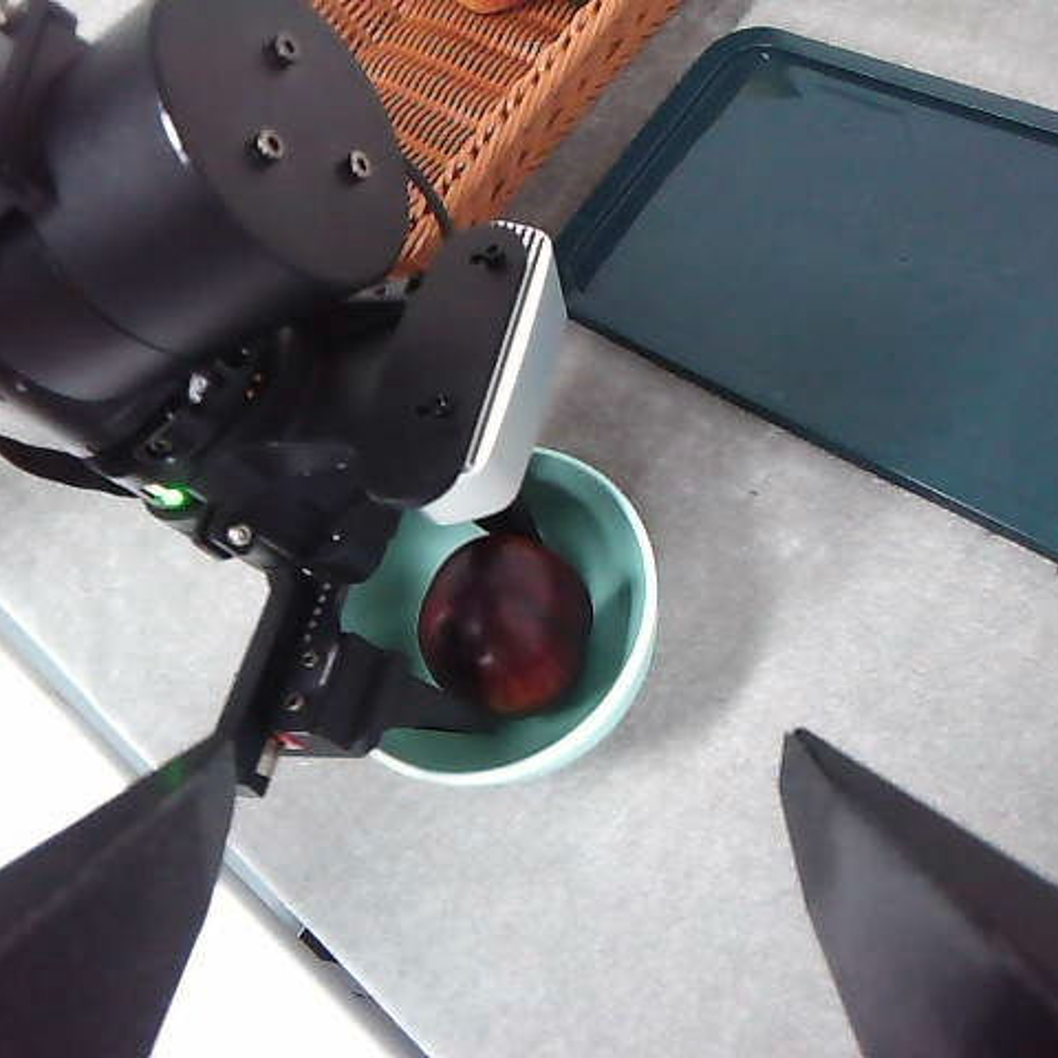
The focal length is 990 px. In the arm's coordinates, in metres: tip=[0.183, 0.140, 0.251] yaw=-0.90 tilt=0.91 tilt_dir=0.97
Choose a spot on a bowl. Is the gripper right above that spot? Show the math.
Bowl: at (629, 576)
Going straight down, the gripper lands at: (763, 943)
Offset right in the picture: about -0.024 m
Offset up in the picture: about 0.108 m
Picture right, in the arm's axes = (cos(yaw), sin(yaw)) = (cos(-0.90), sin(-0.90)) = (0.622, -0.783)
Picture up, in the arm's axes = (-sin(yaw), cos(yaw)) = (0.783, 0.622)
Move = offset right * picture right + offset up * picture up = -0.024 * (0.622, -0.783) + 0.108 * (0.783, 0.622) = (0.070, 0.086) m
Target = tip + move = (0.183, 0.140) + (0.070, 0.086) = (0.253, 0.226) m
Distance to move = sqrt(0.070^2 + 0.086^2) = 0.111 m
Lined up (within 0.02 m)? 0.111 >= 0.02, so no
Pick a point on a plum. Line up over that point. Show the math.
Plum: at (503, 622)
Going straight down, the gripper lands at: (763, 943)
Offset right in the picture: about -0.060 m
Offset up in the picture: about 0.088 m
Picture right, in the arm's axes = (cos(yaw), sin(yaw)) = (cos(-0.90), sin(-0.90)) = (0.622, -0.783)
Picture up, in the arm's axes = (-sin(yaw), cos(yaw)) = (0.783, 0.622)
Move = offset right * picture right + offset up * picture up = -0.060 * (0.622, -0.783) + 0.088 * (0.783, 0.622) = (0.032, 0.102) m
Target = tip + move = (0.183, 0.140) + (0.032, 0.102) = (0.215, 0.242) m
Distance to move = sqrt(0.032^2 + 0.102^2) = 0.107 m
Lined up to begin with (within 0.02 m)? 0.107 >= 0.02, so no
